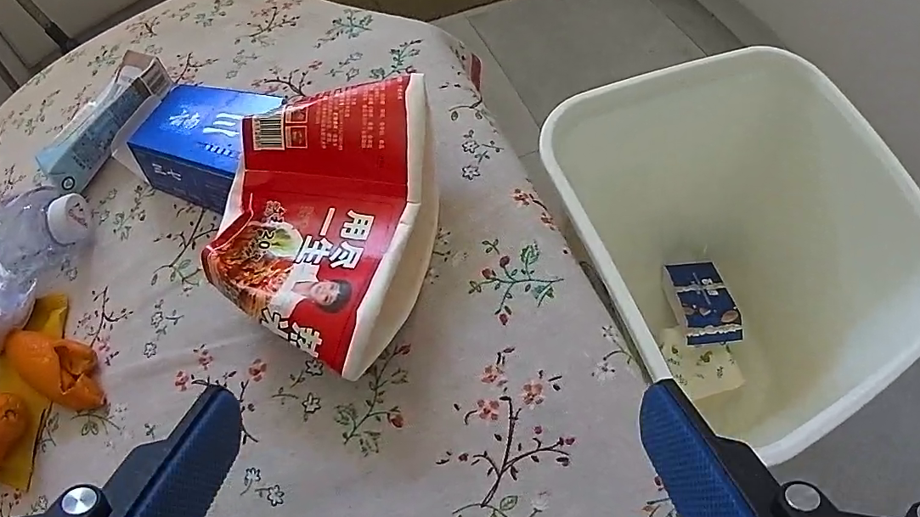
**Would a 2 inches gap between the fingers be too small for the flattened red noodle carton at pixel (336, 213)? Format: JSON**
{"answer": true}

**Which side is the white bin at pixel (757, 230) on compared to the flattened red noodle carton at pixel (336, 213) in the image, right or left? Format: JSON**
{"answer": "right"}

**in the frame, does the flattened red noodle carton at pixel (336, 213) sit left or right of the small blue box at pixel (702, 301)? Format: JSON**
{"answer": "left"}

